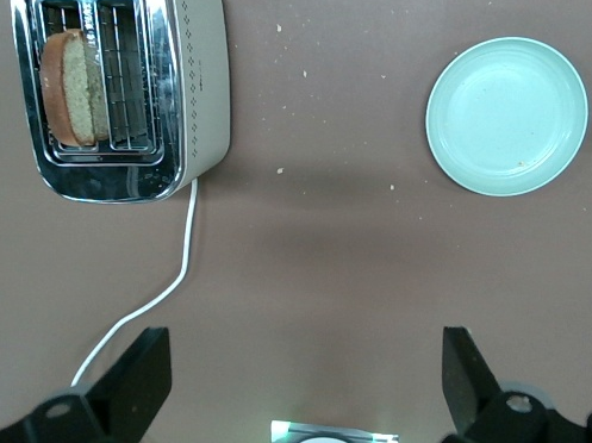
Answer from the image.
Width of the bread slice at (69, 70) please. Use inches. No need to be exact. 2
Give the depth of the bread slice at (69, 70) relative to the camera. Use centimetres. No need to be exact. 39
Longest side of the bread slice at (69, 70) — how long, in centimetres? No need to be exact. 10
